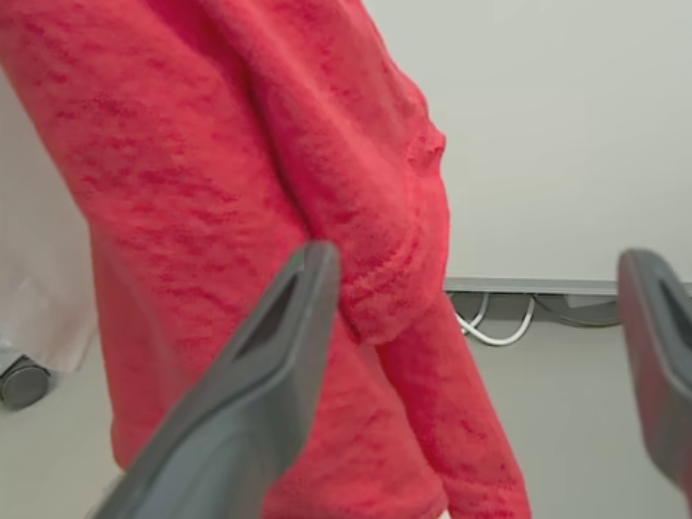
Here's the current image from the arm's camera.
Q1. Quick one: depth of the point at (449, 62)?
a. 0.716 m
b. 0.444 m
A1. a. 0.716 m

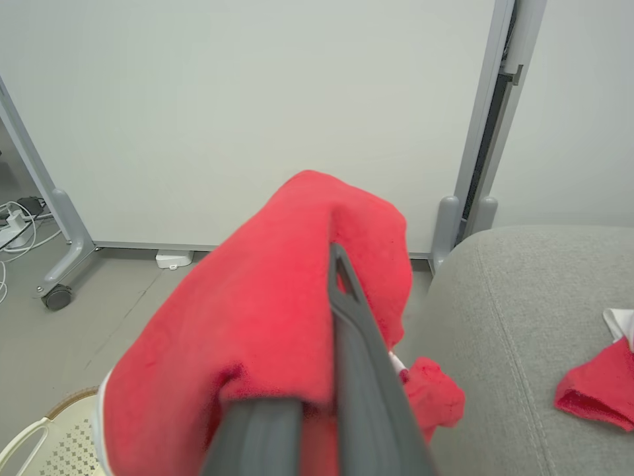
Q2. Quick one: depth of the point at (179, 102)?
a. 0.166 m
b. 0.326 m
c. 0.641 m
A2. c. 0.641 m

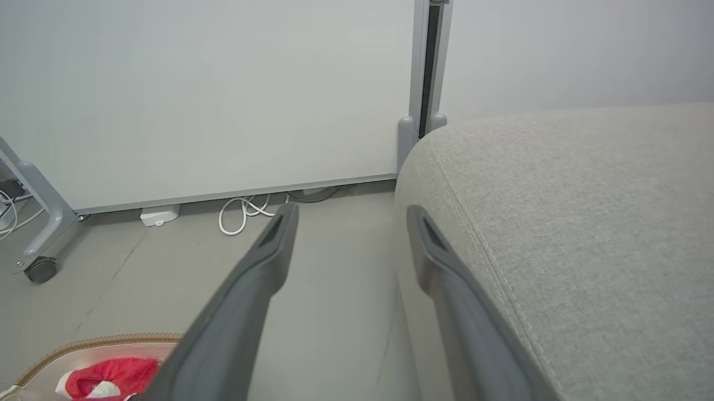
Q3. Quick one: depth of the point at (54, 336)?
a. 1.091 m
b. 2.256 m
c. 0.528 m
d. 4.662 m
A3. c. 0.528 m

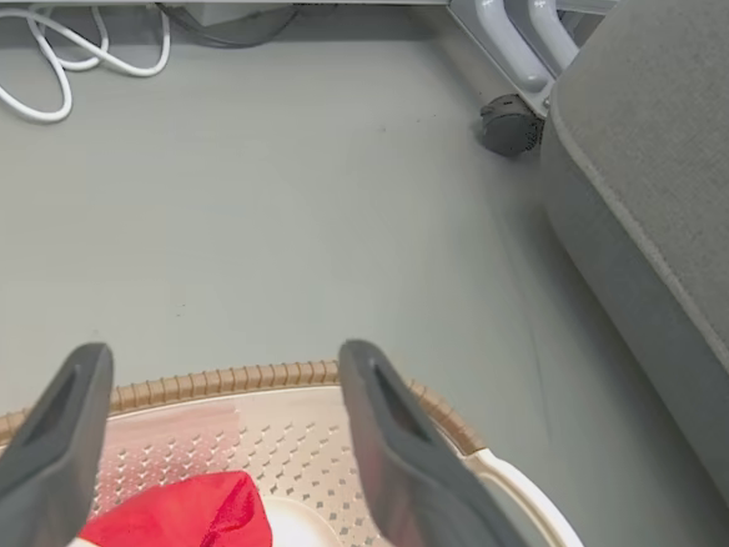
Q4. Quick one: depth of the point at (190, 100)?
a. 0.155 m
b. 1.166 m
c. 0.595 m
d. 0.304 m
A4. c. 0.595 m

